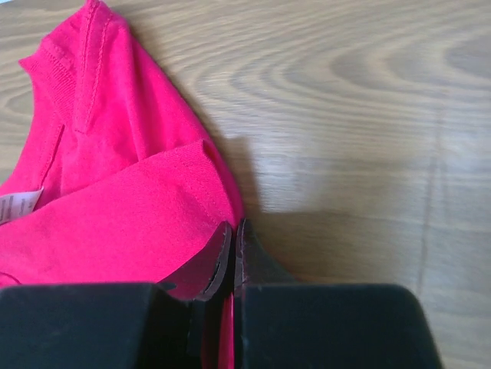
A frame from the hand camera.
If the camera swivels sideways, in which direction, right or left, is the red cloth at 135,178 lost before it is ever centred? right
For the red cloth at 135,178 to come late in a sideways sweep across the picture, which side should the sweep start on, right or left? right
